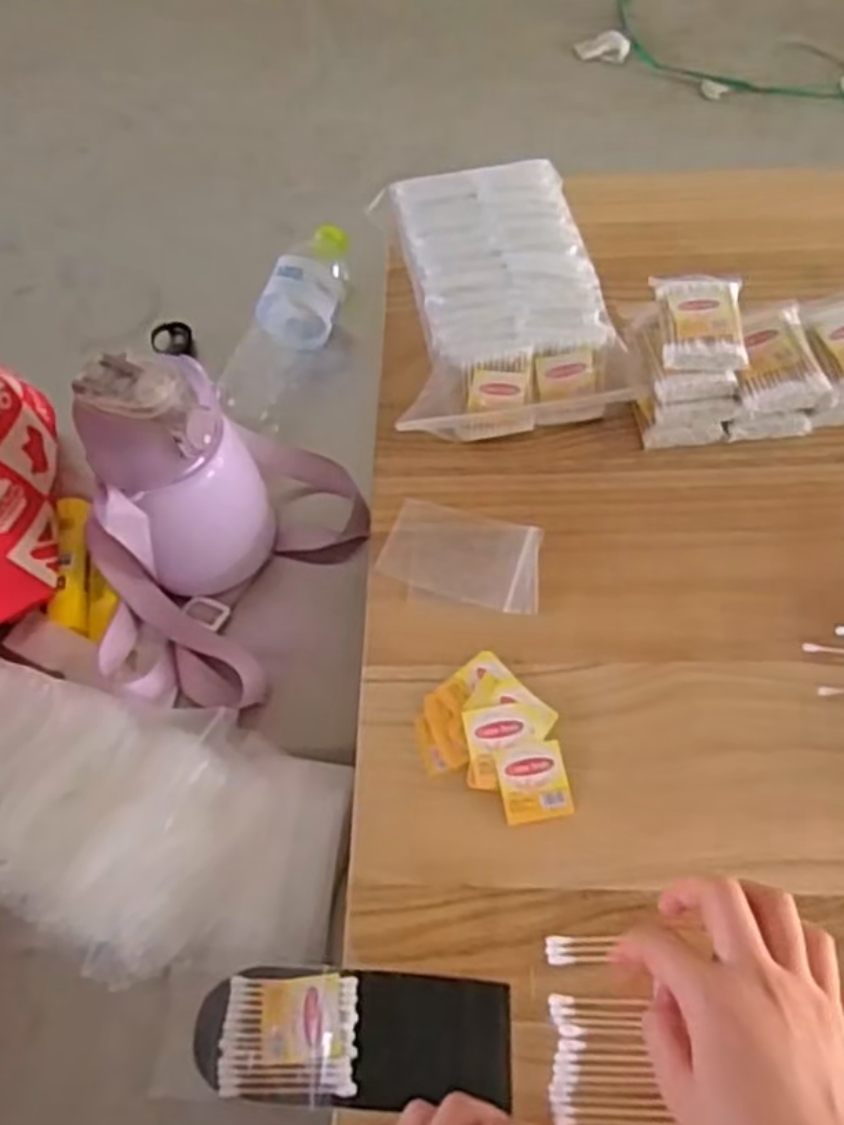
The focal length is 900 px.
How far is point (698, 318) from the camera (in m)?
0.611
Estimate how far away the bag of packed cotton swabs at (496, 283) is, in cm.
66.8
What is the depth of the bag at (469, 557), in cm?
59.7
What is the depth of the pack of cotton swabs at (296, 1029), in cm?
46.3
